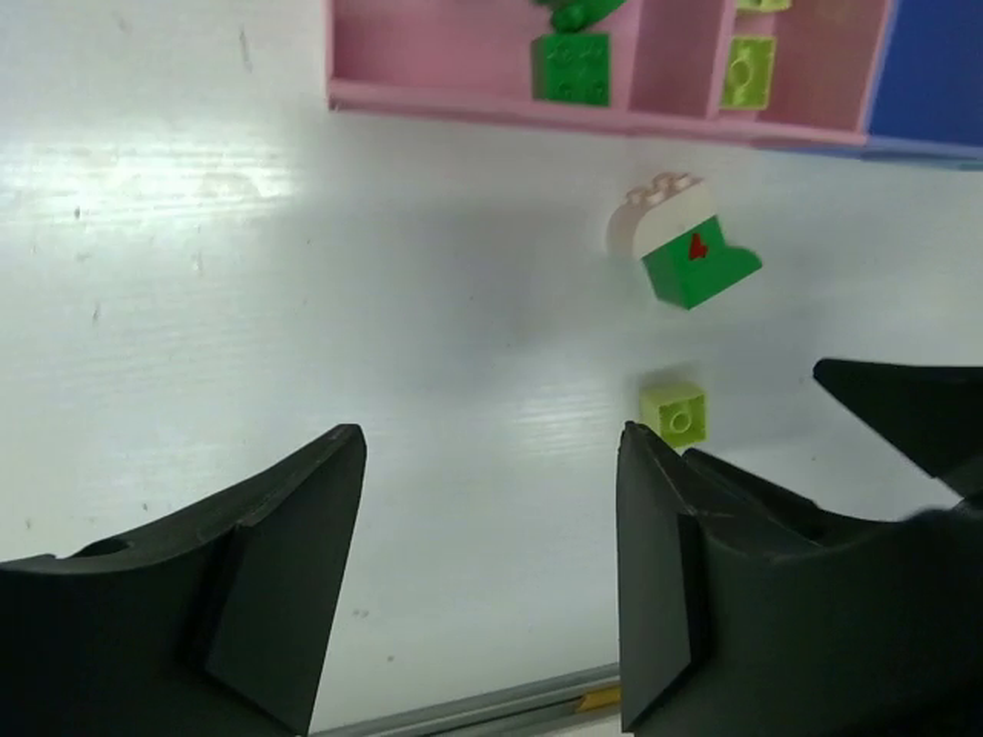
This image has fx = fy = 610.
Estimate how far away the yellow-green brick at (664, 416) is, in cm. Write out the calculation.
Actual size: about 3.8 cm
Edges: (639, 416), (707, 416)
Size in the image = 707 - 639 = 68 px
Distance = focal length * actual size / size in the image = 610 * 3.8 / 68 = 34.1 cm
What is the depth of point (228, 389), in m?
0.293
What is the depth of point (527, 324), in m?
0.323
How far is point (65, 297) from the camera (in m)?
0.263
